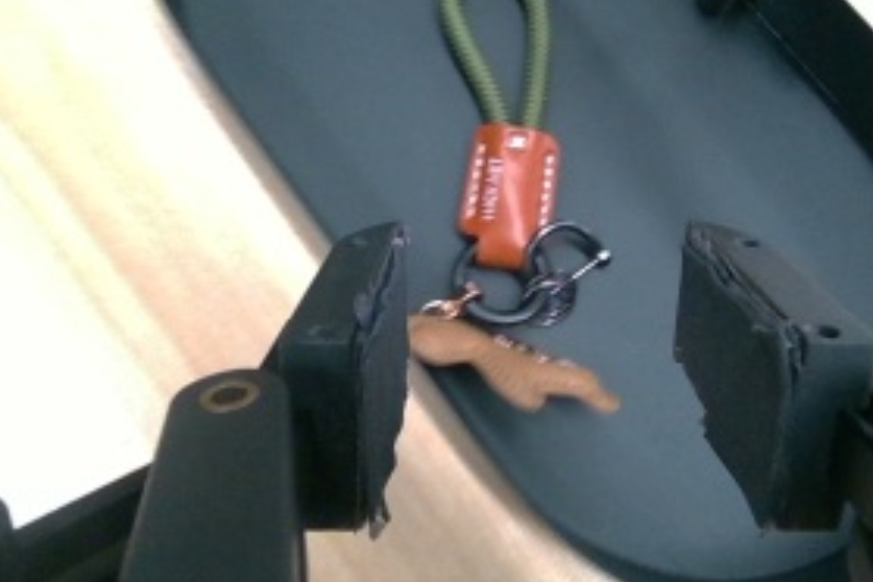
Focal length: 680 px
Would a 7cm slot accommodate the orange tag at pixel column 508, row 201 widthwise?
Yes
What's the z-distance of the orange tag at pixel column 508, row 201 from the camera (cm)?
Approximately 19.4cm.
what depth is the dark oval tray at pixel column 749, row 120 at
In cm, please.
Roughly 21.1cm.
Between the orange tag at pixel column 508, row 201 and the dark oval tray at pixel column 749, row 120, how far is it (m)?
Looks like 0.082m.
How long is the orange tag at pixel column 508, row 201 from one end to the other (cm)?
4.2cm, roughly.
